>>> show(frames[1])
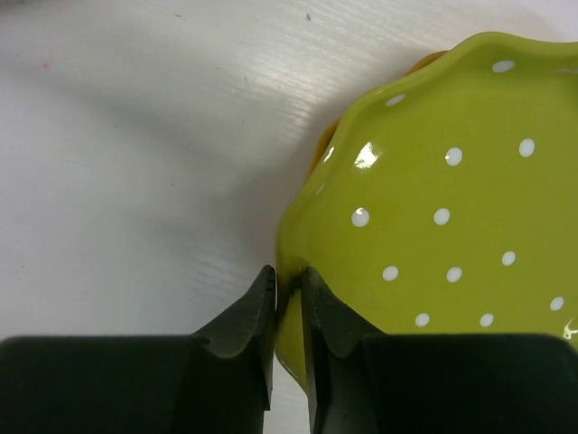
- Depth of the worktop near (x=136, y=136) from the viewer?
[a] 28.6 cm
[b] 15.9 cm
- b
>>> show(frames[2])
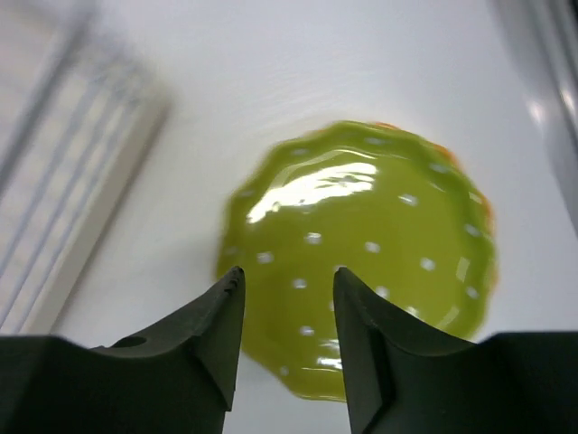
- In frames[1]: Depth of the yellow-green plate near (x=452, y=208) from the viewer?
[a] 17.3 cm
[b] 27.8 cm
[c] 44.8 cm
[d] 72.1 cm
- a
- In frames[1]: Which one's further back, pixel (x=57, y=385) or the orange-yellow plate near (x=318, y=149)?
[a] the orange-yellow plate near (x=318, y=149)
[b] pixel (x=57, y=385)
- a
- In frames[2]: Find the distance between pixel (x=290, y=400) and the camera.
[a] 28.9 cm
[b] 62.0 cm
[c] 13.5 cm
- a
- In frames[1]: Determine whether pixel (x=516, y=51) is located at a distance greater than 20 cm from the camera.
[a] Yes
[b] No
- b
